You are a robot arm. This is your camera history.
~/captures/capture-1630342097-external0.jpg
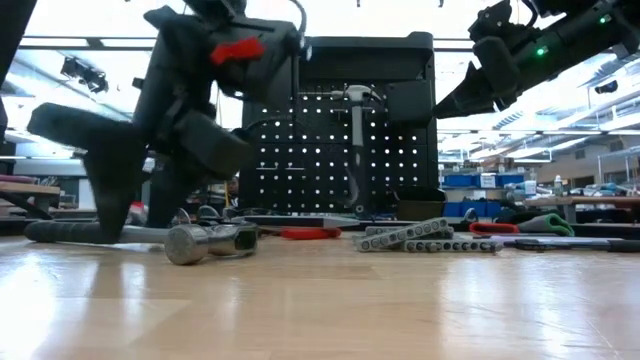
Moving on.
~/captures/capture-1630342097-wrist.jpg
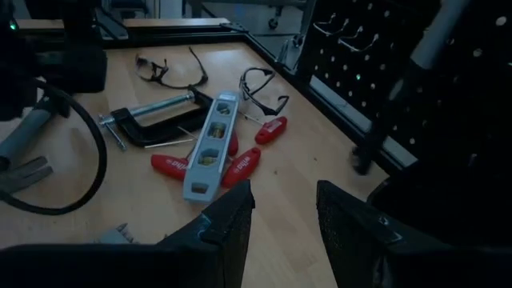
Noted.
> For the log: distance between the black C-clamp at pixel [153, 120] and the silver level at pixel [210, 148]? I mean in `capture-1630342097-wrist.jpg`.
~12.9 cm
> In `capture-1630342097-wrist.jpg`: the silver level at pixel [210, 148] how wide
Looks like 4.1 cm.
